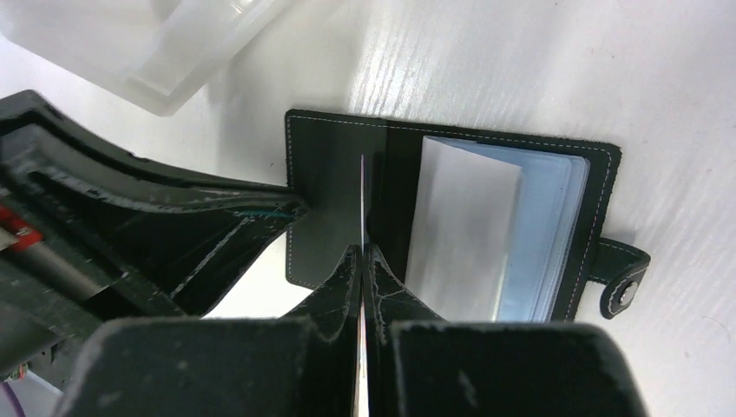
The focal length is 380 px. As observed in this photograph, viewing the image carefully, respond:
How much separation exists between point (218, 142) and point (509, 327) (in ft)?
0.733

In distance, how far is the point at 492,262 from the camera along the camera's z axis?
18.8 centimetres

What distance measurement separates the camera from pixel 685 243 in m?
0.157

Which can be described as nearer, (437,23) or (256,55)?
(437,23)

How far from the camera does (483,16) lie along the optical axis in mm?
159

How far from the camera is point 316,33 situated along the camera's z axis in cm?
18.6

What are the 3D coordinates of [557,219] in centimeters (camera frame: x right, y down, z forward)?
(8.8, 0.4, 17.2)

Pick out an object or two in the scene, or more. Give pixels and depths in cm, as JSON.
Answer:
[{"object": "silver card", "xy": [460, 226], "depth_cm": 18.9}]

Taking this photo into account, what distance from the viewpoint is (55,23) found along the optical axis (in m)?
0.158

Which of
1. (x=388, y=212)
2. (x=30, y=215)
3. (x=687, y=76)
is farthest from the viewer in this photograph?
(x=388, y=212)

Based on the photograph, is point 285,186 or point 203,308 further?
point 285,186

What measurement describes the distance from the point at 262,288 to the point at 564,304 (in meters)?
0.177

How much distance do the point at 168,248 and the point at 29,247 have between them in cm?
5.2

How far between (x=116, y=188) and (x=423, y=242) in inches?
5.42

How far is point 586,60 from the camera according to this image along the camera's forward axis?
15.1 centimetres

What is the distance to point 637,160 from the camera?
0.154 metres

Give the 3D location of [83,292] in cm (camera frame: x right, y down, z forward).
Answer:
(-9.5, 2.8, 12.5)

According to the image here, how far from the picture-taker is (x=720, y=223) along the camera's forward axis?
5.94 inches
